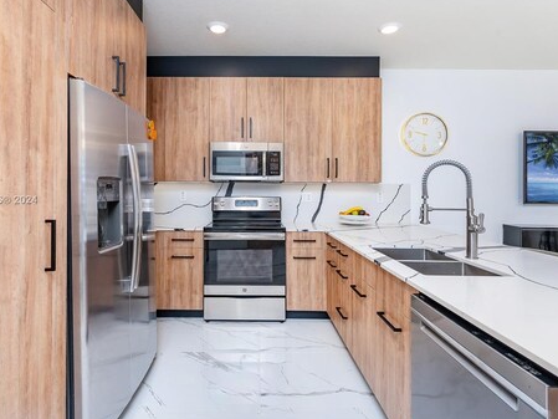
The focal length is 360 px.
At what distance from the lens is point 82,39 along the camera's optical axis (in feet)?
5.03

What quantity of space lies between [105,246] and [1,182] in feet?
2.09

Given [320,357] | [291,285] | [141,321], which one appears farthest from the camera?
[291,285]

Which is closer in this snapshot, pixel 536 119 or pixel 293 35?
pixel 293 35

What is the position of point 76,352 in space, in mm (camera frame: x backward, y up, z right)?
(-1476, -576, -818)

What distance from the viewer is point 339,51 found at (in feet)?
11.0

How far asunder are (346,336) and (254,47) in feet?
8.40

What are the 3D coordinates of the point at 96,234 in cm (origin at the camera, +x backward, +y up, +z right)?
(-157, -11, -79)

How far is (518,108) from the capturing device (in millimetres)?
3921

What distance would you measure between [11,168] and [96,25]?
899 millimetres

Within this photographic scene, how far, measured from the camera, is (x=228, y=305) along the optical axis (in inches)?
131

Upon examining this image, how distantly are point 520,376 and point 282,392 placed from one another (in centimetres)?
162

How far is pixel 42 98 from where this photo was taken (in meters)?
1.27

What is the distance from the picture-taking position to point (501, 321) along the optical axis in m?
0.92

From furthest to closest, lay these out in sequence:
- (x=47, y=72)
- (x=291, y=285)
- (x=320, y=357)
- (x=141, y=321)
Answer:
(x=291, y=285), (x=320, y=357), (x=141, y=321), (x=47, y=72)

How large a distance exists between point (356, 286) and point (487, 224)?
241cm

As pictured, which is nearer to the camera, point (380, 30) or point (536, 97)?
point (380, 30)

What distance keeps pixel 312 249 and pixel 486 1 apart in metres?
2.31

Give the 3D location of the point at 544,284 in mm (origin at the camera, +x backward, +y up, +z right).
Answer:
(-1284, -259, 928)

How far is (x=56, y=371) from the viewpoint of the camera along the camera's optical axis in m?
1.38

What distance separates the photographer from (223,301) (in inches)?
131

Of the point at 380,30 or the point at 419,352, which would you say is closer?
the point at 419,352

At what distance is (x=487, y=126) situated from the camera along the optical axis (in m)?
3.93
